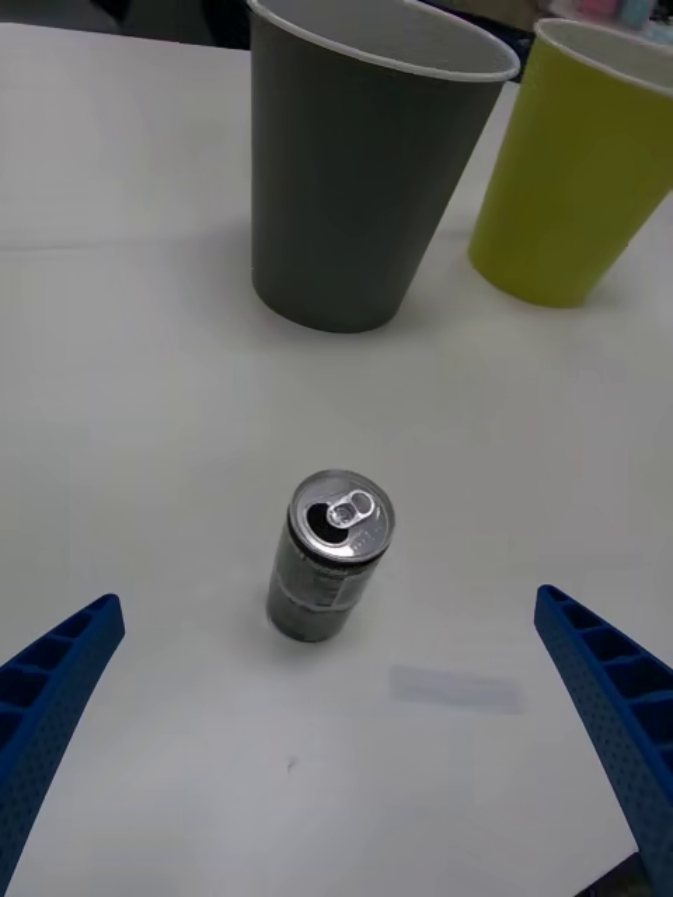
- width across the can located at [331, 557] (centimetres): 4.9
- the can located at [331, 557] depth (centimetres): 25.5
